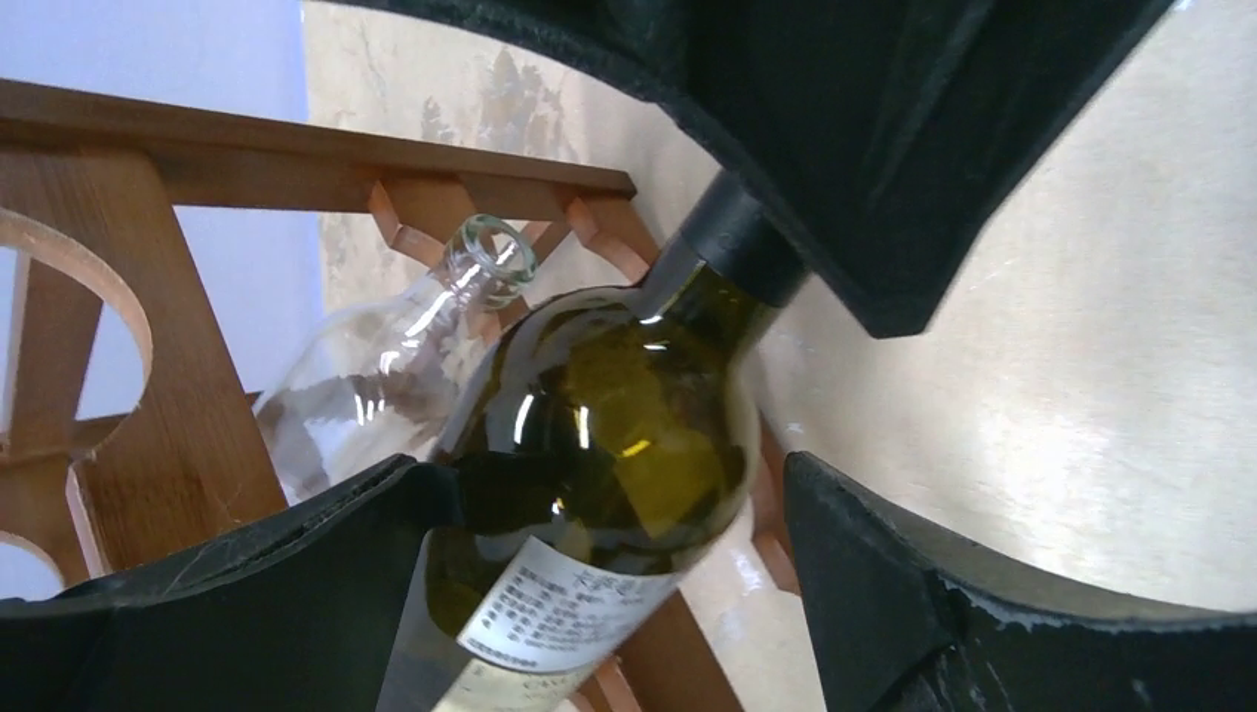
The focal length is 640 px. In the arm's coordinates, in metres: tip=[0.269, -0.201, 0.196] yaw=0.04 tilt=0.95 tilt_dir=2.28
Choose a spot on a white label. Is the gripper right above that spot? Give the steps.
White label: pixel (561, 611)
Going straight down, the gripper lands at: (604, 469)
Gap right in the image ~ 0.002 m
Gap up in the image ~ -0.028 m
Image right, in the arm's axes = (cos(yaw), sin(yaw)) = (cos(0.04), sin(0.04)) = (0.999, 0.040)
Image up, in the arm's axes = (-sin(yaw), cos(yaw)) = (-0.040, 0.999)
Move = gap right * image right + gap up * image up = 0.002 * (0.999, 0.040) + (-0.028) * (-0.040, 0.999) = (0.003, -0.028) m
Target = tip + move = (0.269, -0.201) + (0.003, -0.028) = (0.272, -0.229) m
Distance to move = sqrt(0.003**2 + (-0.028)**2) = 0.028 m
Lined up (within 0.02 m)? 0.028 >= 0.02, so no
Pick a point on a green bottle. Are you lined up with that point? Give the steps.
Green bottle: pixel (599, 438)
Going straight down, the gripper lands at: (604, 469)
Gap right in the image ~ 0.011 m
Gap up in the image ~ 0.012 m
Image right, in the arm's axes = (cos(yaw), sin(yaw)) = (cos(0.04), sin(0.04)) = (0.999, 0.040)
Image up, in the arm's axes = (-sin(yaw), cos(yaw)) = (-0.040, 0.999)
Move = gap right * image right + gap up * image up = 0.011 * (0.999, 0.040) + 0.012 * (-0.040, 0.999) = (0.011, 0.012) m
Target = tip + move = (0.269, -0.201) + (0.011, 0.012) = (0.280, -0.189) m
Distance to move = sqrt(0.011**2 + 0.012**2) = 0.016 m
Lined up (within 0.02 m)? 0.016 < 0.02, so yes
